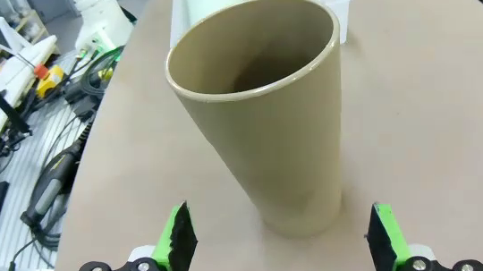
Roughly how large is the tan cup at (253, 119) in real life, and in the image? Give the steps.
Physical span ≈ 12.3 cm
Edges: (253, 0), (253, 202)
Span in pixels = 202 − 0 = 202 px
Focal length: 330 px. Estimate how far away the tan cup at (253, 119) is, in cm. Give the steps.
Distance from the camera = focal length × physical span ÷ span in pixels = 330 × 12.3 ÷ 202 = 20.1 cm
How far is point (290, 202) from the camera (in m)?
0.190
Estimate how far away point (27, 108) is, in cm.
69.5
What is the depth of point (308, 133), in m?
0.147
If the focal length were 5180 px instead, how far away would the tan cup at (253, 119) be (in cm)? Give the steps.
Distance from the camera = focal length × physical span ÷ span in pixels = 5180 × 12.3 ÷ 202 = 315.4 cm
